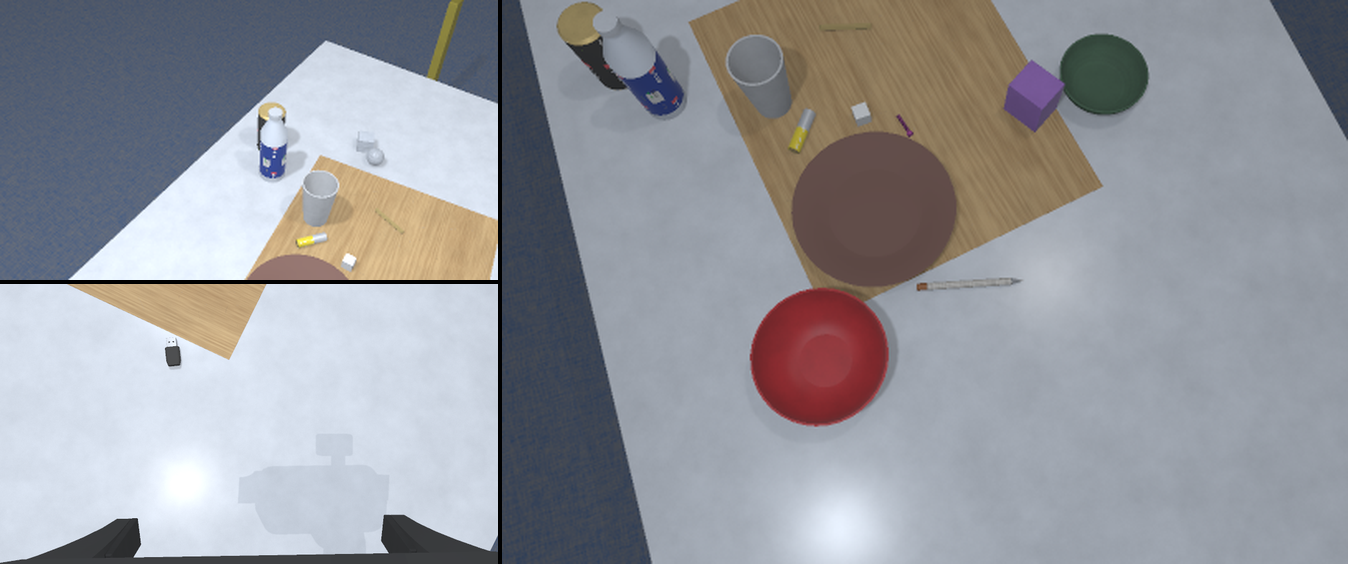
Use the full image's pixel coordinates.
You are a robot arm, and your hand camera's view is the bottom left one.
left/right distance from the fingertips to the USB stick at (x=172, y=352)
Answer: 10.9 centimetres to the left
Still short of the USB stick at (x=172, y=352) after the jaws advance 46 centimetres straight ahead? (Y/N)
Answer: N
